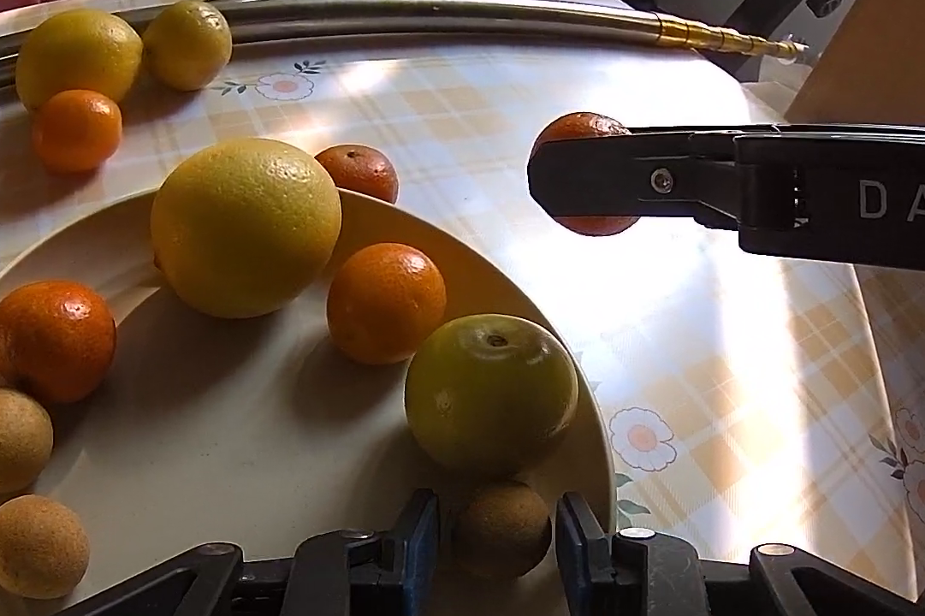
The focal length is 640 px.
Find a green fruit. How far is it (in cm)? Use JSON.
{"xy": [489, 382], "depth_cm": 16.1}
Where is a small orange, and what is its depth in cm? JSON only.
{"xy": [384, 305], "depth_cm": 18.9}
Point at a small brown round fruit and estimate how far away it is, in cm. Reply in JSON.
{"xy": [32, 537], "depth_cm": 11.5}
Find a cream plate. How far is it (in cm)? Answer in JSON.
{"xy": [241, 433], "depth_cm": 17.6}
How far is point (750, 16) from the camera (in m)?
0.814
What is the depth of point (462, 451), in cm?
16.4
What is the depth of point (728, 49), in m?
0.547
